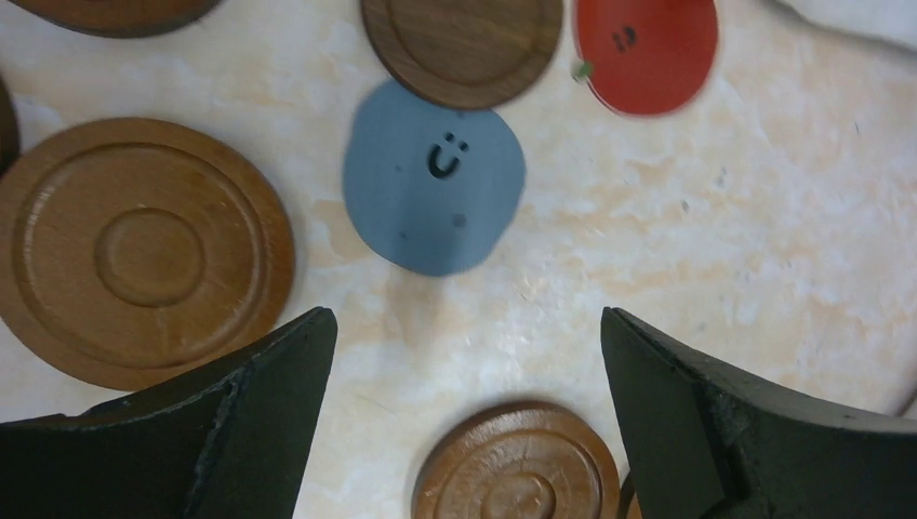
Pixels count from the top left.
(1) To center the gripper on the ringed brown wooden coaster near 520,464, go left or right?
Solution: Right
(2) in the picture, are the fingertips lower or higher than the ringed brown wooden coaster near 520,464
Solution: Higher
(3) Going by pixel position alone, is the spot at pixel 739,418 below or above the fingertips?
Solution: Below
